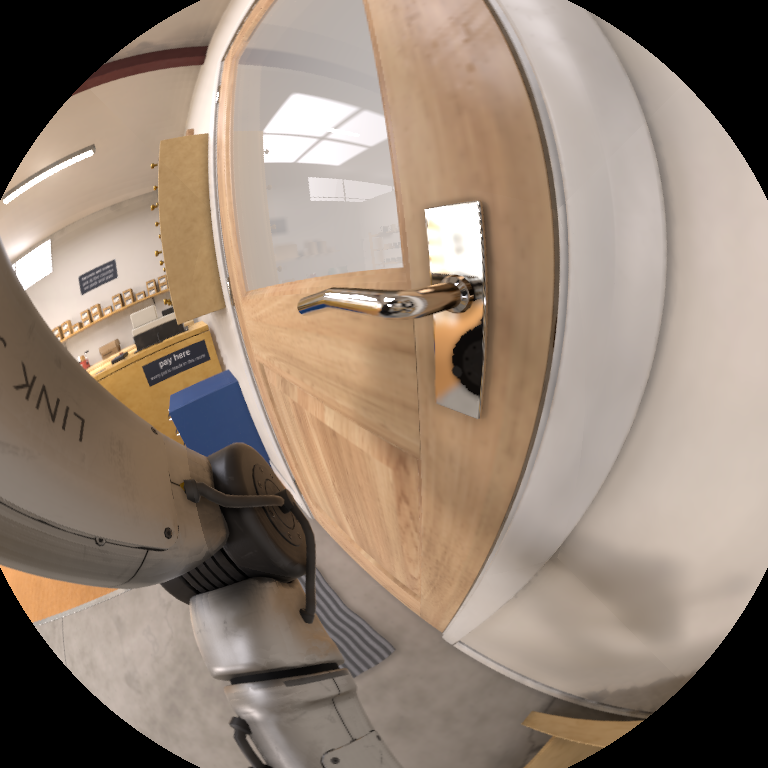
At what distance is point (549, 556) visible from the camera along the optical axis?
152 millimetres

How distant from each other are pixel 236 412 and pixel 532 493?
4.382ft

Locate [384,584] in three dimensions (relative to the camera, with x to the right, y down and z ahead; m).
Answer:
(0.002, 0.719, 0.724)

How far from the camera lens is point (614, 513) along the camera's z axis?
0.112 metres

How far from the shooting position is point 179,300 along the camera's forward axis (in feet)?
2.073

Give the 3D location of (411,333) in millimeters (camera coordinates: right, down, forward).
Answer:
(22, -41, 203)

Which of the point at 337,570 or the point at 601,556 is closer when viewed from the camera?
the point at 601,556

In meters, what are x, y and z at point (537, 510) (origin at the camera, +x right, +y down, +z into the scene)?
(0.115, 0.095, 0.152)

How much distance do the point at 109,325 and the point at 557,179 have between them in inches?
180.53

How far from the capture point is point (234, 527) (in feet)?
0.318

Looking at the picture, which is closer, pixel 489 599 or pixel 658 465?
pixel 658 465

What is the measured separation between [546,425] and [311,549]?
0.161m

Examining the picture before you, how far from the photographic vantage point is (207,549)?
0.073m

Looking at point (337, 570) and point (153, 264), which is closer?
point (337, 570)

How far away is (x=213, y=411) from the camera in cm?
107.5

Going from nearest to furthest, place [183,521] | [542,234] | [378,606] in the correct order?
1. [183,521]
2. [542,234]
3. [378,606]

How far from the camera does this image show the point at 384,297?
12.2 cm

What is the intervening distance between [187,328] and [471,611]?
6.626ft

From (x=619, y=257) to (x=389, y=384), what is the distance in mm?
214

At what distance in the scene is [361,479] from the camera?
41.8 cm

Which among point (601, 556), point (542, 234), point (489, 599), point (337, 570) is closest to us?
point (542, 234)

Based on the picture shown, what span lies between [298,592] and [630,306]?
23.1cm

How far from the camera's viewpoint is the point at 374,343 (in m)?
0.243
